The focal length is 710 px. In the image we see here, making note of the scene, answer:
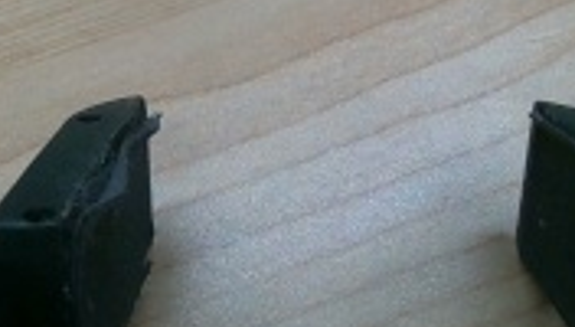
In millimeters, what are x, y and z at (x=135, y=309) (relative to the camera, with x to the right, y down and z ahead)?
(-22, 20, 101)

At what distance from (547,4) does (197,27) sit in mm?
65

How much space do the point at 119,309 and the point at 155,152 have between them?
0.127 feet

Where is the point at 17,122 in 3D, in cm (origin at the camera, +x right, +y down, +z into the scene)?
(-4.5, -0.7, 11.6)

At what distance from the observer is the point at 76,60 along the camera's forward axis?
0.123 m

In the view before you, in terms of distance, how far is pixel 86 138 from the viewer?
8.0cm

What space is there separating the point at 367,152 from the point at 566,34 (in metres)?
0.046

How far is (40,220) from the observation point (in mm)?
67

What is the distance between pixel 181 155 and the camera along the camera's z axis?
11.4 centimetres

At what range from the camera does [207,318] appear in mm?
100

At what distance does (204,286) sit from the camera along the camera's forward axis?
0.103 m

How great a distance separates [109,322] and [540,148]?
55mm

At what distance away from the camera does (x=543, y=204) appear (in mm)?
88

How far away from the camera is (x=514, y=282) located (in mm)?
105

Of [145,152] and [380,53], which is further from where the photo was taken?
[380,53]

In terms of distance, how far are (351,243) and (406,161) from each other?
0.017m

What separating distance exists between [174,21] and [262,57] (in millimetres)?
18

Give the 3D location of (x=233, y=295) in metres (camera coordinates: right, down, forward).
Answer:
(-0.008, 0.019, 0.102)

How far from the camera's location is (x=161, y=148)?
0.376 feet

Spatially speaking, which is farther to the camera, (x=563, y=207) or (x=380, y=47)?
(x=380, y=47)

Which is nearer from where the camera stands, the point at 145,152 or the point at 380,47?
the point at 145,152
